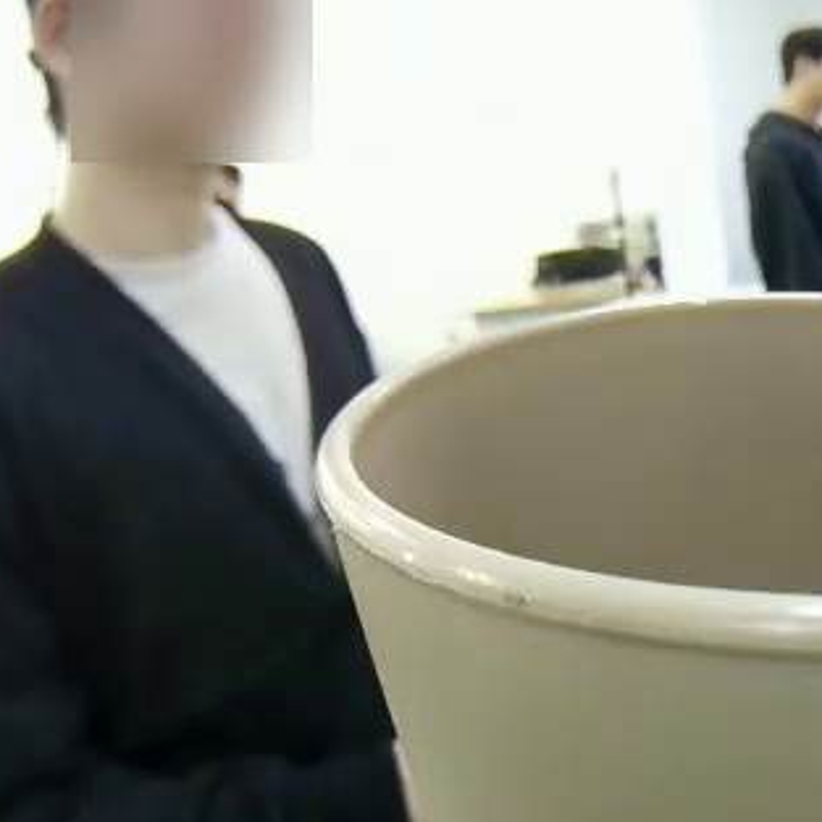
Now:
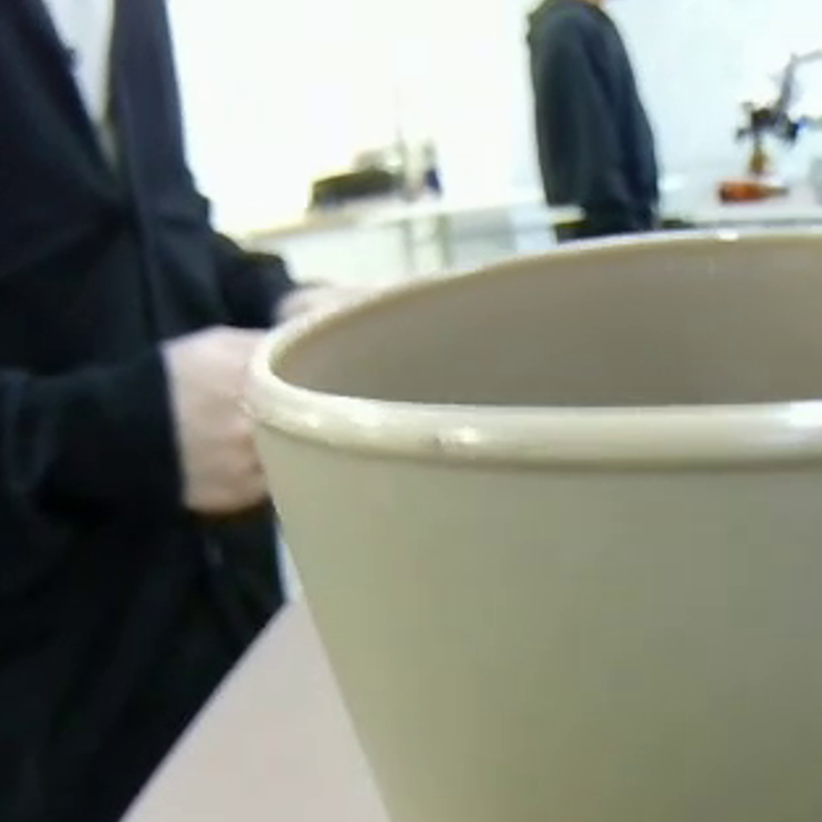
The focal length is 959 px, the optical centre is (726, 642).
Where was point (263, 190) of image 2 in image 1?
[482, 267]
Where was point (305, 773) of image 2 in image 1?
out of view
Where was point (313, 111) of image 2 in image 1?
[529, 190]
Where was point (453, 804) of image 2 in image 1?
on the gripper
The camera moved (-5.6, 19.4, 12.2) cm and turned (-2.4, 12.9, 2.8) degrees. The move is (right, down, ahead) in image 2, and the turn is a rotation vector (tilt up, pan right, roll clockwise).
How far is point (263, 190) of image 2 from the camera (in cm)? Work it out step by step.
In image 1: (482, 267)
Lens distortion: too large to triangulate
Depth ≈ 392.9 cm
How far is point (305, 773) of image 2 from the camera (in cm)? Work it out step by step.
In image 1: out of view, so can't triangulate
Depth ≈ 28.4 cm
